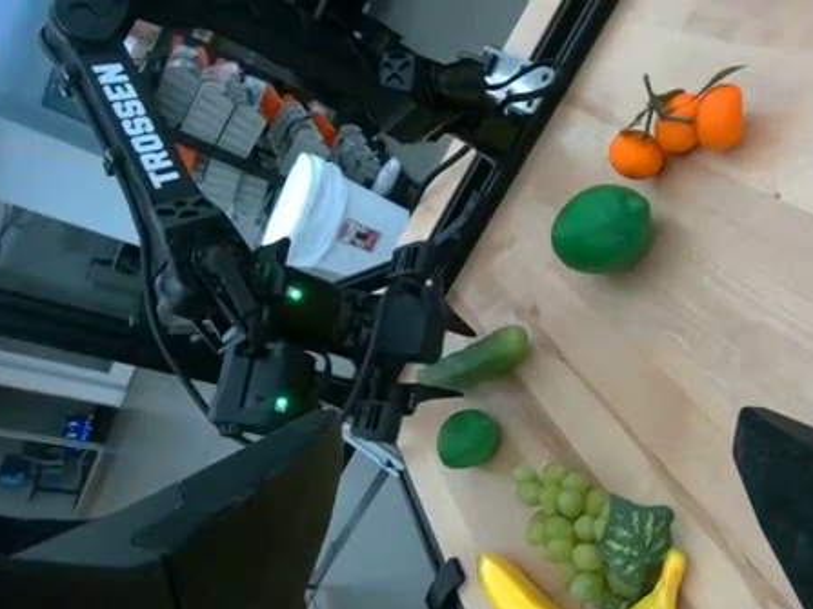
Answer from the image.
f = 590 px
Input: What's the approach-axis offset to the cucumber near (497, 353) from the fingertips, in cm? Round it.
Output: approximately 40cm
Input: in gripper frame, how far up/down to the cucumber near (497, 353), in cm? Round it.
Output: 15cm down
